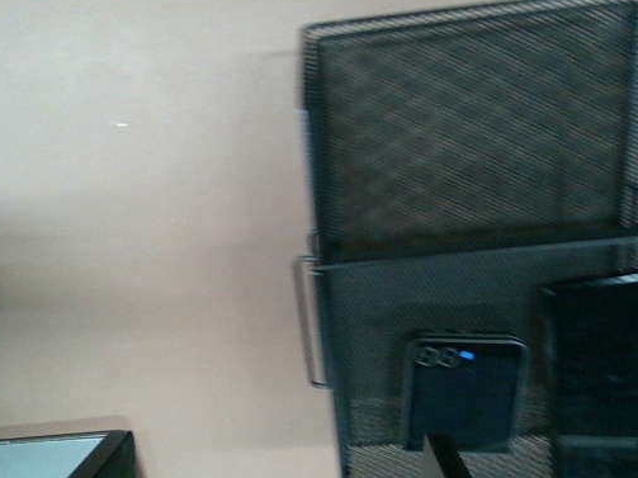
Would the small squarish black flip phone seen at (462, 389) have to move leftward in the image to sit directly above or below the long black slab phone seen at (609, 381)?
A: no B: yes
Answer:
A
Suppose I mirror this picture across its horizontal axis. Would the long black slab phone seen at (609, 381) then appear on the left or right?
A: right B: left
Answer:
A
